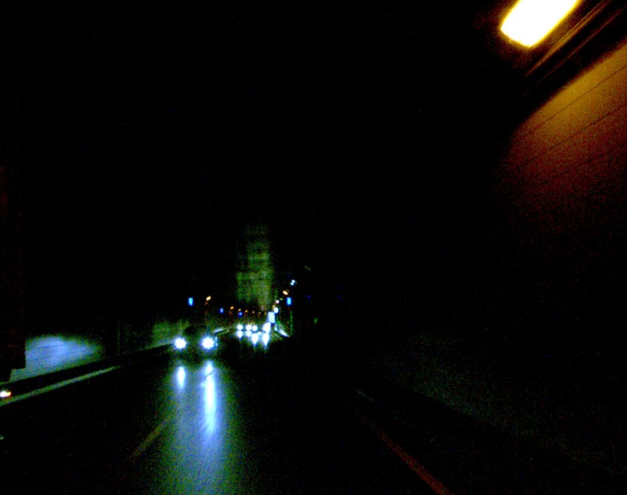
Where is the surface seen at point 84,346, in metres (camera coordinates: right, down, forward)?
(-7.97, 3.34, 17.69)

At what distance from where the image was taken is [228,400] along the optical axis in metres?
11.1

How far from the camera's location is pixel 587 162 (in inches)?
198

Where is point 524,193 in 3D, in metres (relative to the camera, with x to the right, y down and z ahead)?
(2.14, -0.53, 6.12)

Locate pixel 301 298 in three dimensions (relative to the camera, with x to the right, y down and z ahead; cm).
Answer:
(-120, 368, 3824)

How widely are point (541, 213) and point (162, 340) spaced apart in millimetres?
29532

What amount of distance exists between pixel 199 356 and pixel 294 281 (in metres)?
13.3

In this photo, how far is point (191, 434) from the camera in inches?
304

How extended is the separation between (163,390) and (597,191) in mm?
10780

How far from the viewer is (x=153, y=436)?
7.53 metres

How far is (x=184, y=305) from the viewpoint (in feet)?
137

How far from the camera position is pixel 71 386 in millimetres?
13482

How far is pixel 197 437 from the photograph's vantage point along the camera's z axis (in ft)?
24.7

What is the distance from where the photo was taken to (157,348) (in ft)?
96.4

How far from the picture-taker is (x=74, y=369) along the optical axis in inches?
653
